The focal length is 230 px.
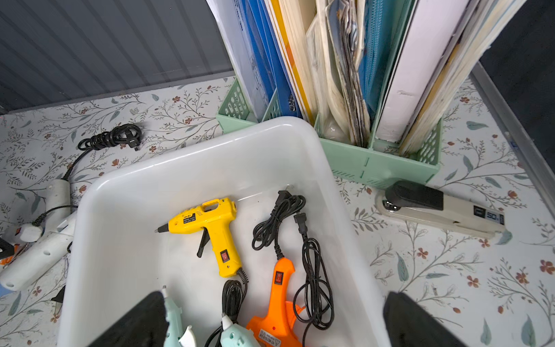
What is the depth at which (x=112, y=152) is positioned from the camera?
0.50m

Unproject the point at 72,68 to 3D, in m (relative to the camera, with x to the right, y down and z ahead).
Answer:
(-0.505, -0.240, 0.566)

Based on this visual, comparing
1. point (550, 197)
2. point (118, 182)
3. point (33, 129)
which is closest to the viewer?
point (118, 182)

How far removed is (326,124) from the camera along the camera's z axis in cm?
36.9

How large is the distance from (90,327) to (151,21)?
20.34 inches

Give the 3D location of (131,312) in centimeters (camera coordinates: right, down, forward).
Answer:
(-5.1, 4.5, 8.1)

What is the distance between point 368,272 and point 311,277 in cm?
10.4

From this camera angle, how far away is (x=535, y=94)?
0.40m

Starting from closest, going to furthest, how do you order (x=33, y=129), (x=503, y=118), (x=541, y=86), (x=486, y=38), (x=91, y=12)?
(x=486, y=38), (x=541, y=86), (x=503, y=118), (x=91, y=12), (x=33, y=129)

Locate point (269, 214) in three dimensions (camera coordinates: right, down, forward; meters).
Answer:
(-0.014, 0.063, 0.379)

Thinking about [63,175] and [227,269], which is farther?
[63,175]

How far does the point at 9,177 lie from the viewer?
1.671ft

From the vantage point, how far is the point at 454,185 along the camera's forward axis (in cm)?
36.1

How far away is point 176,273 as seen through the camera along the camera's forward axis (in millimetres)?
360

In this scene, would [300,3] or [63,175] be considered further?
[63,175]

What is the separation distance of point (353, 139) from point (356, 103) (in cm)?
6.9

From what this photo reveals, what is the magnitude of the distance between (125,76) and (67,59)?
0.389 ft

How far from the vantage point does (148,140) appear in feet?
1.64

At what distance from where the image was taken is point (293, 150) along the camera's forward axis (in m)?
0.32

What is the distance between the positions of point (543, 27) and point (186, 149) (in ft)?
1.95

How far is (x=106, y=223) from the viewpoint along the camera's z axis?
0.993 feet

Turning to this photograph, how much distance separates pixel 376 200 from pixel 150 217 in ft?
1.18

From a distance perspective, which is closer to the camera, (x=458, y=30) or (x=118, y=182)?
(x=458, y=30)
